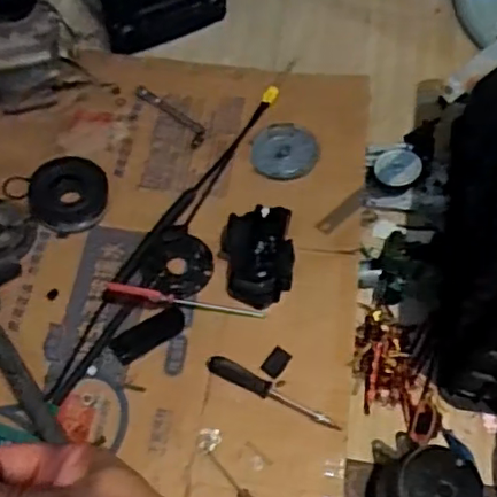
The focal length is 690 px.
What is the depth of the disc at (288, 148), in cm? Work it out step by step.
Endpoints: (249, 152), (320, 152)
Physical size ≈ 10.3 cm
Apparent size = 320 - 249 = 71 px
Distance from the camera = focal length × physical size / apparent size = 690 × 10.3 / 71 = 100.1 cm
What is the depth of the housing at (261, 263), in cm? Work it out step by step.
Endpoints: (257, 204), (258, 310)
Physical size ≈ 13.6 cm
Apparent size = √((258 - 257)² + (310 - 204)²) = 106 px
Distance from the camera = focal length × physical size / apparent size = 690 × 13.6 / 106 = 88.5 cm
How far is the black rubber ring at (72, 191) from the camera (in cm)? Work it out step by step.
Endpoints: (26, 196), (108, 196)
Physical size ≈ 11.3 cm
Apparent size = 108 - 26 = 82 px
Distance from the camera = focal length × physical size / apparent size = 690 × 11.3 / 82 = 95.1 cm
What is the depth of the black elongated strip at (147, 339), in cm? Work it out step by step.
Endpoints: (113, 355), (184, 314)
Physical size ≈ 10.4 cm
Apparent size = √((184 - 113)² + (355 - 314)²) = 82 px
Distance from the camera = focal length × physical size / apparent size = 690 × 10.4 / 82 = 87.5 cm
